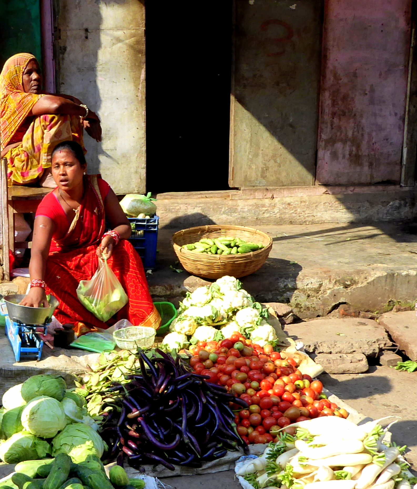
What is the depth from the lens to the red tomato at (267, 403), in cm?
361.3
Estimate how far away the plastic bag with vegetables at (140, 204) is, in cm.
548.0
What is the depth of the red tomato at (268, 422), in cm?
349.6
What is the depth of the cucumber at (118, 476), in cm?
263.5
